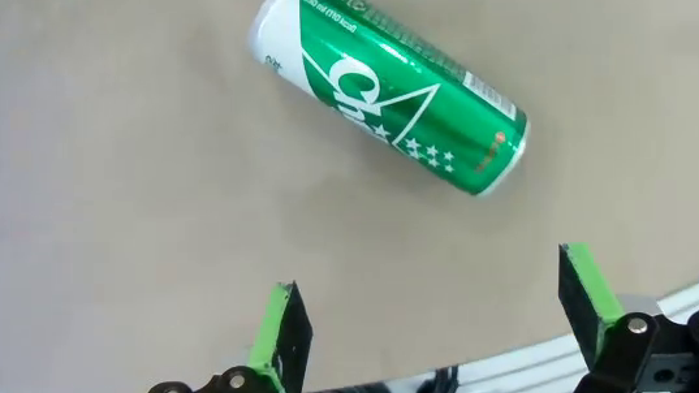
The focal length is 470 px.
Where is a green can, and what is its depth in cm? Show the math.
Pixel: (387, 82)
Edges: (266, 0), (514, 165)
Apparent size = sqrt((514 - 266)^2 + (165 - 0)^2) = 298 px
Physical size: about 13.8 cm
Depth = focal length * physical size / apparent size = 470 * 13.8 / 298 = 21.8 cm
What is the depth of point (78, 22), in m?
0.238
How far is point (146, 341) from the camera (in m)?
0.288
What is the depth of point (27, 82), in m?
0.241
